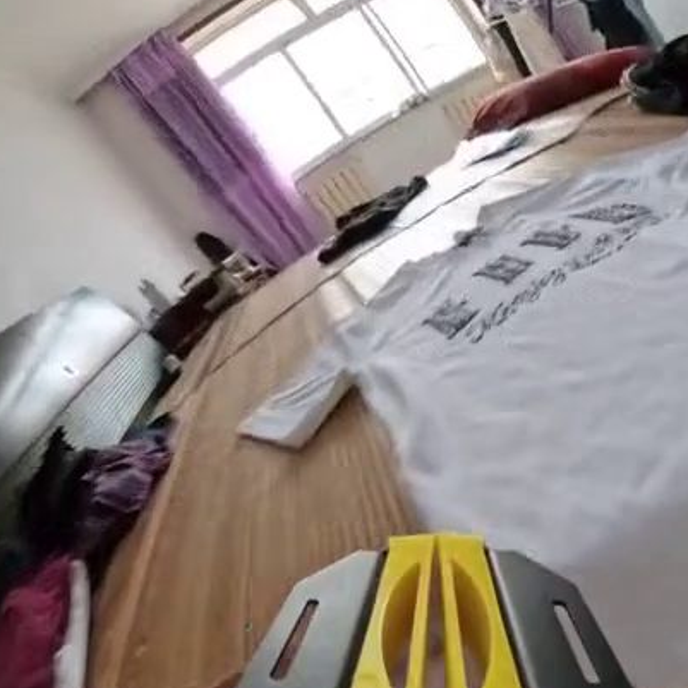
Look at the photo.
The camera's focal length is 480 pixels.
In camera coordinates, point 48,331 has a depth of 237.7 centimeters.
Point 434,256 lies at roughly 112.1 centimeters from the camera.
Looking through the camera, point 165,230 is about 530.6 centimeters away.
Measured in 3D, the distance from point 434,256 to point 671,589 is 95.7 centimeters.
